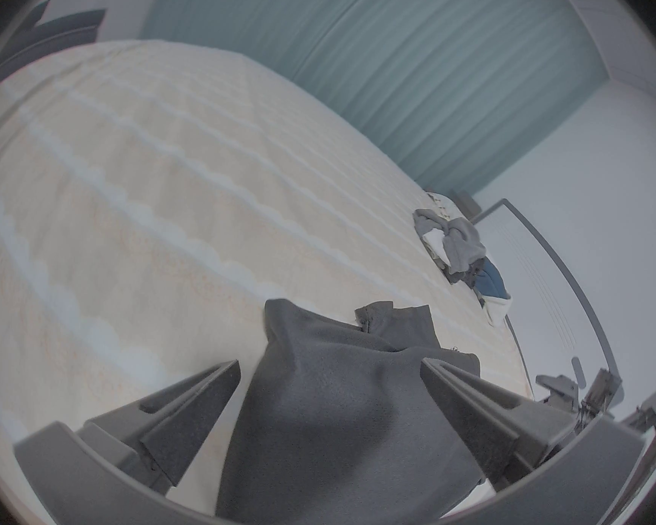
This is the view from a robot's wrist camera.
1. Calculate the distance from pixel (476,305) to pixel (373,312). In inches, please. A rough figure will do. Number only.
22
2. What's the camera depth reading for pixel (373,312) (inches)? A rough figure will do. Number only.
7
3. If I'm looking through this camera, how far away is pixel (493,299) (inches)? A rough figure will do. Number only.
21
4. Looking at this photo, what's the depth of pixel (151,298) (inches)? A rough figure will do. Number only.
3
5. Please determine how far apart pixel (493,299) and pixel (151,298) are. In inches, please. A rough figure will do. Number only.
32
